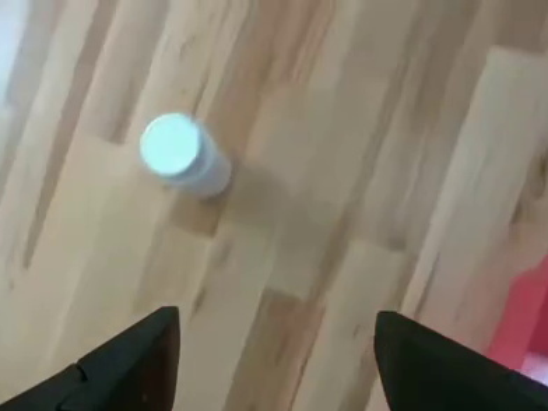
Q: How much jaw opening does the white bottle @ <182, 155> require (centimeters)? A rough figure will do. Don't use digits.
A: Four centimetres.
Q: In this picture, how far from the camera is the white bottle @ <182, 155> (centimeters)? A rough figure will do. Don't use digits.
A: Twenty-five centimetres.
